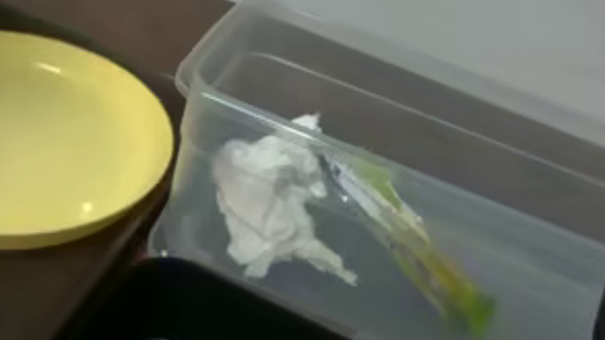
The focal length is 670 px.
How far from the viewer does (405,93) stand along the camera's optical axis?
39.3cm

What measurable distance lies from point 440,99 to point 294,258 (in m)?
0.14

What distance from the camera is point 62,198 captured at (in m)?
0.34

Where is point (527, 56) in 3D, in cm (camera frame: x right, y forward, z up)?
(19.4, 58.7, 9.9)

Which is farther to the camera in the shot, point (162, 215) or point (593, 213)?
point (593, 213)

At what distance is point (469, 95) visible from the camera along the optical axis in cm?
38.8

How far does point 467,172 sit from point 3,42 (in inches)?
11.87

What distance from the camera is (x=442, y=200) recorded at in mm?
291

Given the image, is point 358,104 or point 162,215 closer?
point 162,215

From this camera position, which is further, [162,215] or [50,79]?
[50,79]

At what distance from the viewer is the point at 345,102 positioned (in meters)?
0.40

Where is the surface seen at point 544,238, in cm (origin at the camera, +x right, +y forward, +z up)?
(9.9, 29.0, -2.7)

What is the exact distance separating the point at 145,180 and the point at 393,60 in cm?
15.6

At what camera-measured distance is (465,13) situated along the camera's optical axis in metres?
0.58

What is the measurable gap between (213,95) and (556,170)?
0.707 ft

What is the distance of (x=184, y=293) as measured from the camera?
0.29 m

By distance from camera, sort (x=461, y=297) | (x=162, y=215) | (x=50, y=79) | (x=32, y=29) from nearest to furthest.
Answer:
(x=461, y=297) < (x=162, y=215) < (x=50, y=79) < (x=32, y=29)

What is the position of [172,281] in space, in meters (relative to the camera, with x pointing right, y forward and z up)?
(-0.056, 0.289, -0.047)

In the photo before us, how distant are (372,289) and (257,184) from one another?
0.07 metres

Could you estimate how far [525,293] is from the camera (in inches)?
11.98

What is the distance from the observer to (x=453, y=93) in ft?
1.28

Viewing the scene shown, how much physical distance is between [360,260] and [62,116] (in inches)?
7.88

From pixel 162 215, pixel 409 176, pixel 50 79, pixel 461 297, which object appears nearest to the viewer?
pixel 409 176
